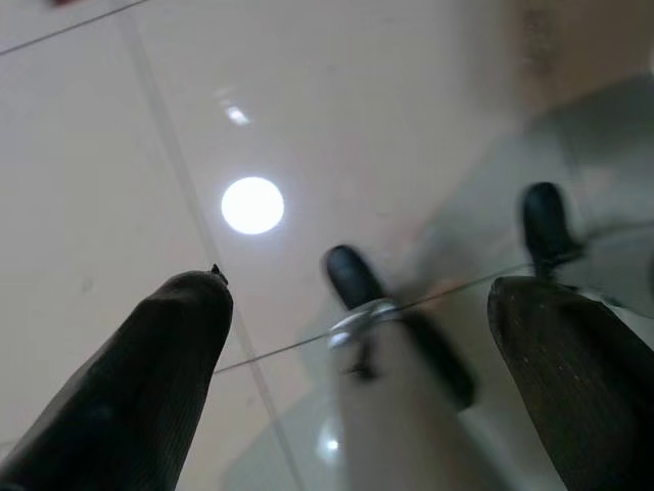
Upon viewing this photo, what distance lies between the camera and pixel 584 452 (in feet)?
0.221

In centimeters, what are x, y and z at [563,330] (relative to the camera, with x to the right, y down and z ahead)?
(4.1, 1.5, 7.3)

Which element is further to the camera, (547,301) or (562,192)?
(562,192)

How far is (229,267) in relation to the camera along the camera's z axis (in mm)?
648

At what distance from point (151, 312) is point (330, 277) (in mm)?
560

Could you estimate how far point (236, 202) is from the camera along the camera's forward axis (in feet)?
2.086

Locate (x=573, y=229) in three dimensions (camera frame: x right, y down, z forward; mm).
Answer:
(373, -26, 634)

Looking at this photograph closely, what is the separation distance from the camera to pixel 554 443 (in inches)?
2.96

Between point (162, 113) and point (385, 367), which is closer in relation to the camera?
point (385, 367)

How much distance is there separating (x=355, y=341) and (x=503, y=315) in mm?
204

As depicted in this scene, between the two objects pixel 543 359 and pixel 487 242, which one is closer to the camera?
pixel 543 359

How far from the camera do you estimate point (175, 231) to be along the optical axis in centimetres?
64.4

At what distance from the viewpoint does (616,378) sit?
0.062 metres

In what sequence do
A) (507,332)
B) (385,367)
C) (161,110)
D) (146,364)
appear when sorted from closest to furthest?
(146,364) → (507,332) → (385,367) → (161,110)

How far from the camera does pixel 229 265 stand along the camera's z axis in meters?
0.648

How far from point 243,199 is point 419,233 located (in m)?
0.274

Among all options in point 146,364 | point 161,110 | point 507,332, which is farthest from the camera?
point 161,110

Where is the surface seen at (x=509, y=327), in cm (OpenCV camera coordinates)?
(3.9, 1.8, 9.1)

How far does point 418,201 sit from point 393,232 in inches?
2.38

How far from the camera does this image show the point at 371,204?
2.067 feet

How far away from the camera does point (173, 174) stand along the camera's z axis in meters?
0.634

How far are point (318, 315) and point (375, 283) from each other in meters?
0.104
